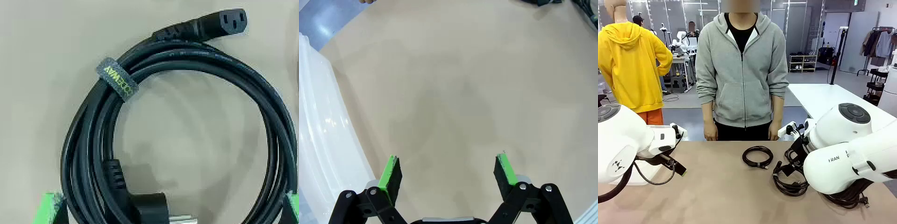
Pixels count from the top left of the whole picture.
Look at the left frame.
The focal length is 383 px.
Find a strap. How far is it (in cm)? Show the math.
Position in the image: (113, 80)
Edges: (100, 62), (133, 94)
Apparent size = sqrt((133 - 100)^2 + (94 - 62)^2) = 46 px
True size: about 2.8 cm
Distance from the camera = focal length * true size / apparent size = 383 * 2.8 / 46 = 23.3 cm
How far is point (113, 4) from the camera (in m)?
0.262
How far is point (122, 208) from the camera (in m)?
0.221
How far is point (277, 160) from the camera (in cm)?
24.2
